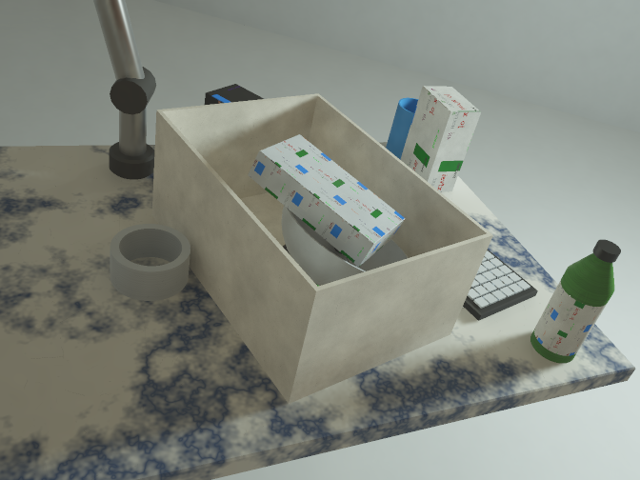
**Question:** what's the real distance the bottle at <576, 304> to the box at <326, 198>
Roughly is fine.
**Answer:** 14 inches

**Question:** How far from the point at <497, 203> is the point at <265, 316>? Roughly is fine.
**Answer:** 89 inches

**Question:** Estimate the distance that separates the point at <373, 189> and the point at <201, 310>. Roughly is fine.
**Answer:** 12 inches

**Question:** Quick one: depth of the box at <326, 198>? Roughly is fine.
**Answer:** 29 inches

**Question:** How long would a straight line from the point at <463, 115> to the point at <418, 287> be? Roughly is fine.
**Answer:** 18 inches

